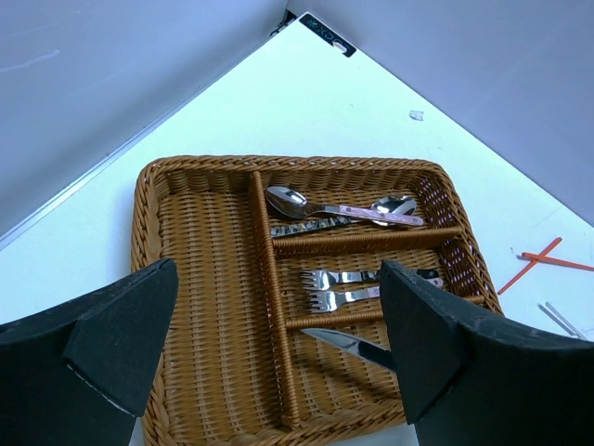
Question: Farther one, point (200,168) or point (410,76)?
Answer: Point (410,76)

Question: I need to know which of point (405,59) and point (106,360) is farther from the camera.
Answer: Point (405,59)

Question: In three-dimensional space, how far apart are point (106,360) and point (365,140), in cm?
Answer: About 52.2 centimeters

